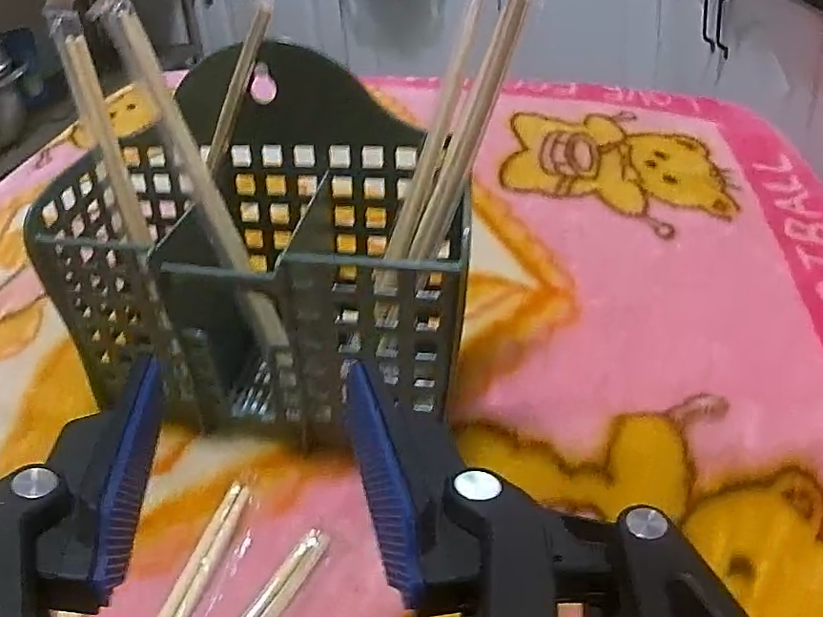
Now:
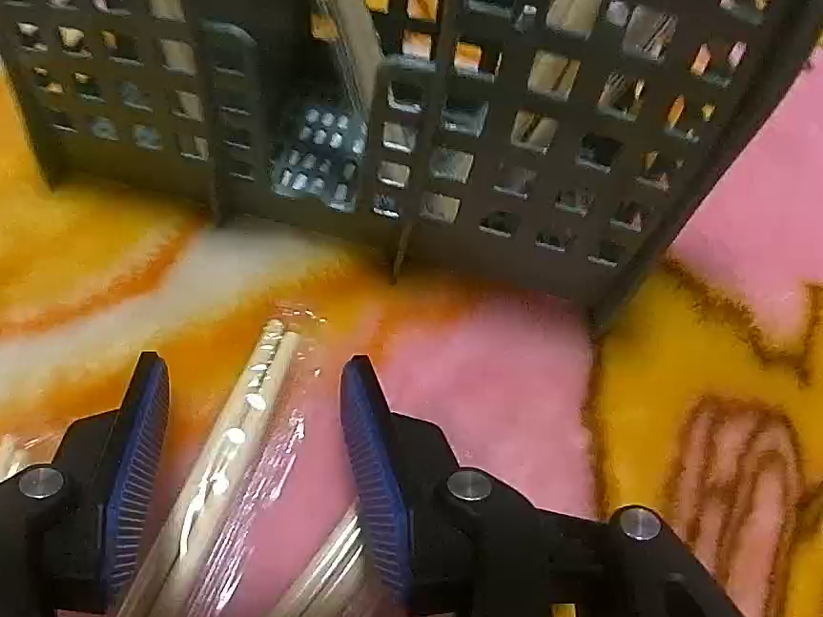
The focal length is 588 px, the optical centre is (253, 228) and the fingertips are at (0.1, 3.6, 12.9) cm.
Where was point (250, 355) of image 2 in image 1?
[221, 502]
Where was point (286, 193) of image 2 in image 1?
[238, 413]
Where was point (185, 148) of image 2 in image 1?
[182, 392]
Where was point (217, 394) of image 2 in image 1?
[201, 524]
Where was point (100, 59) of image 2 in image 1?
[132, 346]
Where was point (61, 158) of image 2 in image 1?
[110, 398]
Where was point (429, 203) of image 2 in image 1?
[315, 410]
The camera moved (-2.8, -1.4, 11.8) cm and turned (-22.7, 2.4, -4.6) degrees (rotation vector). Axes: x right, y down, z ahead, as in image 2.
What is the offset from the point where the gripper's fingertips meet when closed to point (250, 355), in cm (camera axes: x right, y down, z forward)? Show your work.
Same point in image 1: (221, 502)
Lens distortion: too large to triangulate
Depth by eye ≈ 13.9 cm
Right of the camera = (x - centre x) * depth / focal length = (250 - 253) * 13.9 / 588 = -0.1 cm
Down from the camera = (y - centre y) * depth / focal length = (355 - 228) * 13.9 / 588 = 3.0 cm
Offset = (right, down, depth) - fingertips = (-0.1, 3.0, 13.9) - (0.1, 3.6, 12.9) = (-0.2, -0.6, 1.0) cm
Is that point where the fingertips would close? maybe
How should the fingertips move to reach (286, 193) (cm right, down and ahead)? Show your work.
Same point in image 1: (238, 413)
Lens distortion: small
Without the rotation = (238, 413) rotated by (22.7, -2.4, 4.6) degrees = (209, 172)
Disparity in x = 209 - 286 = -77 px
Pixels from centre = 209 - 253 = -44 px
Depth = (focal length * move right - pixels from centre * move ahead) / disparity = (588 * (-2.8) - (-44) * 11.8) / (-77) = (-1646.4 - (-519.2)) / (-77) = -1127.2 / (-77) = 14.6 cm
Right of the camera = (x - centre x) * depth / focal length = (286 - 253) * 14.6 / 588 = 0.8 cm
Down from the camera = (y - centre y) * depth / focal length = (193 - 228) * 14.6 / 588 = -0.9 cm
Offset = (right, down, depth) - fingertips = (0.8, -0.9, 14.6) - (0.1, 3.6, 12.9) = (0.7, -4.5, 1.7) cm
Is that point where the fingertips would close? no
